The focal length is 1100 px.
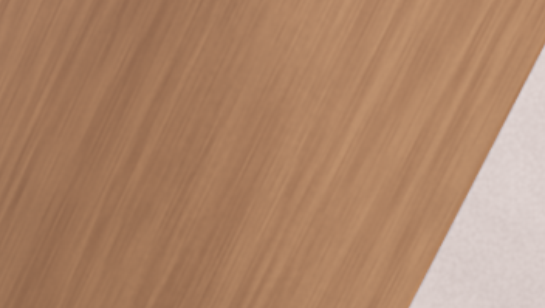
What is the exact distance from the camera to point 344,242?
0.524ft

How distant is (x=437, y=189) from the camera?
160 millimetres

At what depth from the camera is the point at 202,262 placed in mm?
159

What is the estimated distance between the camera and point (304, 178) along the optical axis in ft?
0.521
